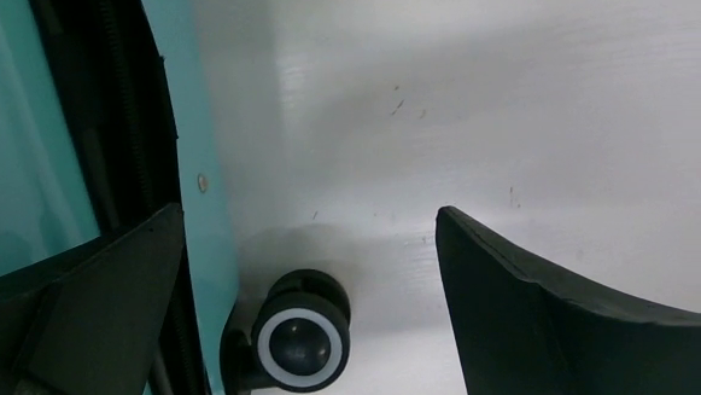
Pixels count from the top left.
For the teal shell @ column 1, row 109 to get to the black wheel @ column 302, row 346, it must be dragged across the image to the right.
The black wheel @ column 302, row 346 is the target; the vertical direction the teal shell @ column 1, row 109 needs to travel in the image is down.
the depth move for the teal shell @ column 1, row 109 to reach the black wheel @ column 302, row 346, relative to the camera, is farther
